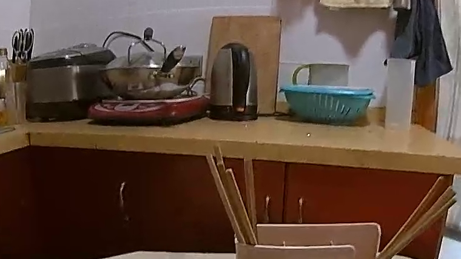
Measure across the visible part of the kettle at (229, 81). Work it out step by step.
Actual span ≈ 13.7 cm
Endpoints: (210, 81), (256, 81)
Apparent span = 256 − 210 = 46 px
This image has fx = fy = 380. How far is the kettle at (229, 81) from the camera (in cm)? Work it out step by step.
Distance = focal length × actual span / apparent span = 380 × 13.7 / 46 = 113.2 cm
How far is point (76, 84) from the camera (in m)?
1.060
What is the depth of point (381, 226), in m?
0.783
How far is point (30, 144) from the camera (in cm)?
90.7
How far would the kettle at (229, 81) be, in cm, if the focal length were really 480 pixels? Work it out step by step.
Distance = focal length × actual span / apparent span = 480 × 13.7 / 46 = 143.0 cm
